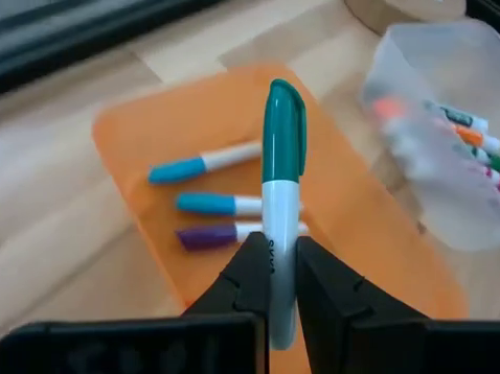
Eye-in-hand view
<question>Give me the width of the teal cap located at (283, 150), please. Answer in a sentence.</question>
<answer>The width of the teal cap located at (283, 150) is 0.013 m.</answer>
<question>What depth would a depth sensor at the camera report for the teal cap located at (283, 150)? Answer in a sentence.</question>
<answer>The image puts the teal cap located at (283, 150) at a depth of 0.105 m.</answer>
